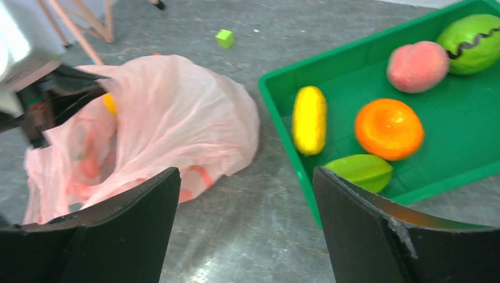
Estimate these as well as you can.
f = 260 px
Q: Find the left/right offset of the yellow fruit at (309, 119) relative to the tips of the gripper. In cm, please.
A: right by 8.6
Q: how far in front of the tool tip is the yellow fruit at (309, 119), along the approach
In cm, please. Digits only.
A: 16.8
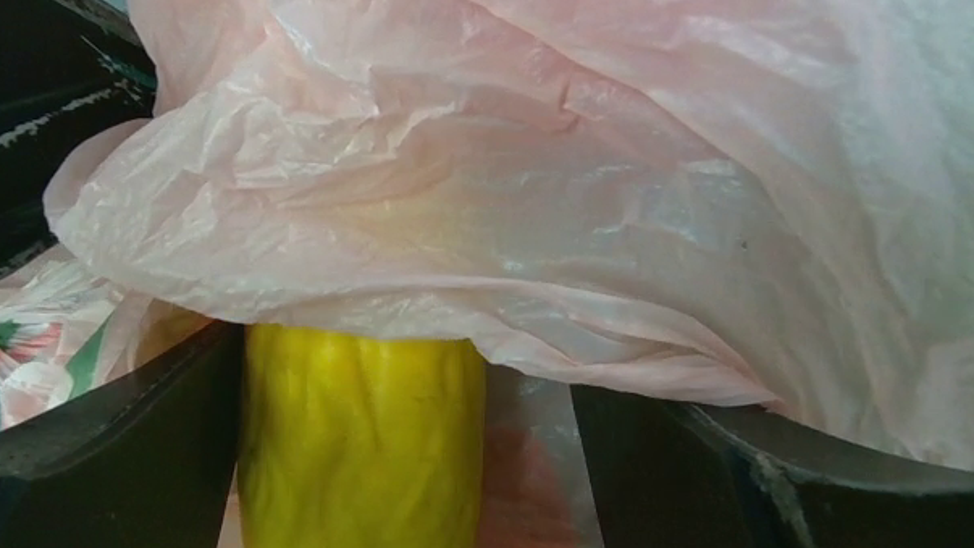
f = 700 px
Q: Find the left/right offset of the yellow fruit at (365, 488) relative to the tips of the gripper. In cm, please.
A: left by 0.7
